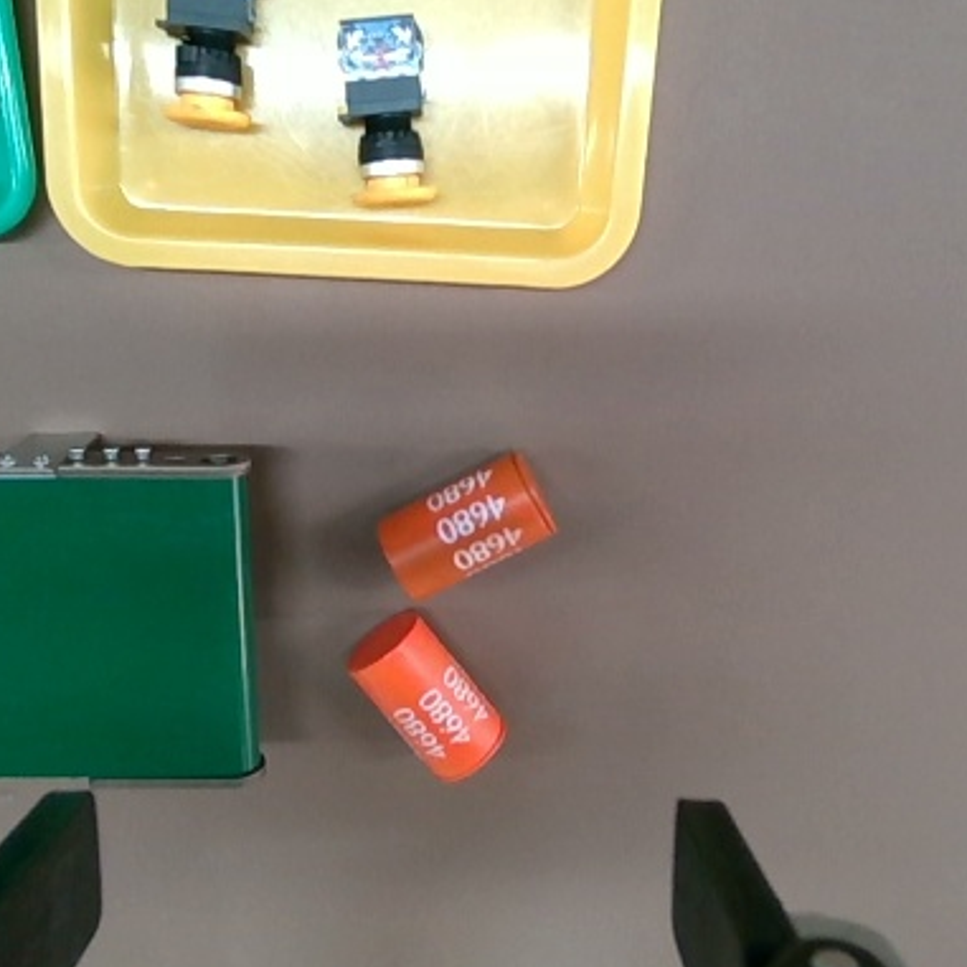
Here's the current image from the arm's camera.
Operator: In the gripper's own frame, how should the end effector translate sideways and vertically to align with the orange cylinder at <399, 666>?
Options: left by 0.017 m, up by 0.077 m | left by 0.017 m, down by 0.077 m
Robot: left by 0.017 m, down by 0.077 m
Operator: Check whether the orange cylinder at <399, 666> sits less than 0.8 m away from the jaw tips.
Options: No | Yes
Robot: Yes
